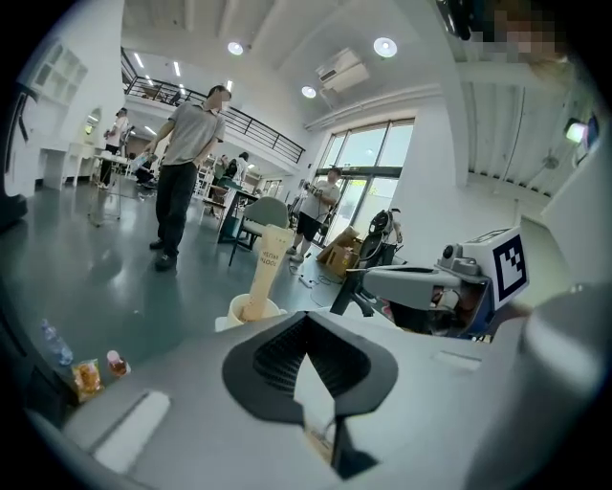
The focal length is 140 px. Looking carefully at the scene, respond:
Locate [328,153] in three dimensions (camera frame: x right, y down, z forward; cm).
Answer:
(94.3, -354.4, 527.5)

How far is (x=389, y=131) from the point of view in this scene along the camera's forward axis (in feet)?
10.78

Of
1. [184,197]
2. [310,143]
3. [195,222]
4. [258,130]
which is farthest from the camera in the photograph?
[310,143]

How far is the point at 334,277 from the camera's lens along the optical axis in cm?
241.1

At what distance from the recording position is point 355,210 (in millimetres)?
3860

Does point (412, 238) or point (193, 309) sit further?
point (412, 238)

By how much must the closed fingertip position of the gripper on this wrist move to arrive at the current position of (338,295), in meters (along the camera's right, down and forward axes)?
(0.090, 0.102, 0.286)

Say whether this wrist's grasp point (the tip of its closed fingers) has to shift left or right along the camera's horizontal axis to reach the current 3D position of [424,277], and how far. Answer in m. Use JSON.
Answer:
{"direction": "right", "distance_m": 0.109}

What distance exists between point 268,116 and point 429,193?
20.425 ft

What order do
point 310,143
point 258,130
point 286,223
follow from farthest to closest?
point 310,143
point 258,130
point 286,223

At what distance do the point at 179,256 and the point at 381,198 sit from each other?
4038 mm

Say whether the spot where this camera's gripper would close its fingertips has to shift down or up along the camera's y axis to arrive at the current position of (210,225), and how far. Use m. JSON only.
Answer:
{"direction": "up", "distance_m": 0.346}

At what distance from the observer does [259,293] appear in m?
0.23

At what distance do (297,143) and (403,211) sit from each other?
217.44 inches

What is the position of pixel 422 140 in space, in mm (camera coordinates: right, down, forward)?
(2605, -2254, 2292)

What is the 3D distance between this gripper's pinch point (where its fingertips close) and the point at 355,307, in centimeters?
51.8

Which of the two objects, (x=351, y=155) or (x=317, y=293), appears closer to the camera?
(x=317, y=293)

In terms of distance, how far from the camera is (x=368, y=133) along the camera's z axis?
3.91 m

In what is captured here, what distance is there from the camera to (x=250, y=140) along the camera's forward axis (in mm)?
4663

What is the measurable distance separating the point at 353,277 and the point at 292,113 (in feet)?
24.16

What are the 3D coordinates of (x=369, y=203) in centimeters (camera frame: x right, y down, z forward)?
(171.5, -101.2, 359.3)

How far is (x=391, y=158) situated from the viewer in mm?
3217

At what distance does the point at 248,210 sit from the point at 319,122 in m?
6.08

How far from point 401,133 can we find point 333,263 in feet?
13.34

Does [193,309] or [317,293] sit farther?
[317,293]

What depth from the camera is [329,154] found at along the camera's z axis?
17.172 feet

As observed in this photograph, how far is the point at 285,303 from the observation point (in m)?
1.21
